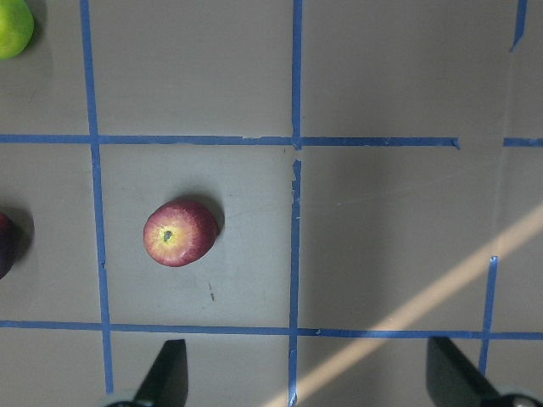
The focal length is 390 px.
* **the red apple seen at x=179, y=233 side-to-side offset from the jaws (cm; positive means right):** -12
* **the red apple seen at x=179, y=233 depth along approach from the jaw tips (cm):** 26
